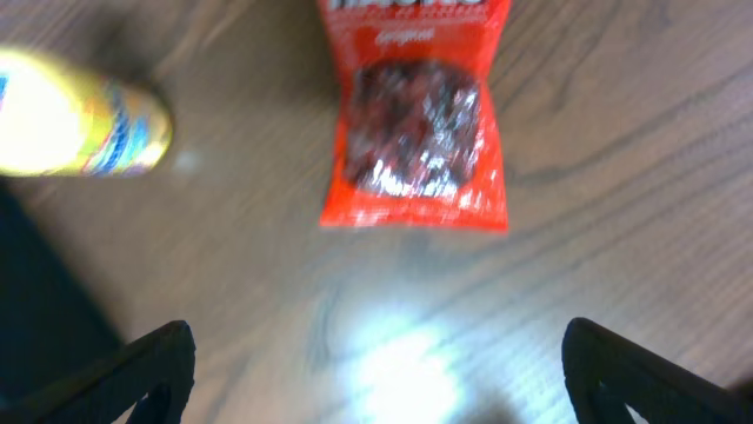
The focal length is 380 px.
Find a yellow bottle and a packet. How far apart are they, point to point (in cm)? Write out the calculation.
Yellow bottle: at (85, 127), depth ~ 18.8 cm
Packet: at (417, 176), depth ~ 21.7 cm
Difference in the image plane ~ 17.0 cm
Depth difference = 21.7 - 18.8 = 2.9 cm
Total distance = sqrt(difference in the image plane**2 + depth difference**2) = sqrt(17.0**2 + 2.9**2) = 17.2 cm
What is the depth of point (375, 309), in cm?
25.4
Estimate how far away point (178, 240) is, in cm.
26.5
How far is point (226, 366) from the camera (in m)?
0.268
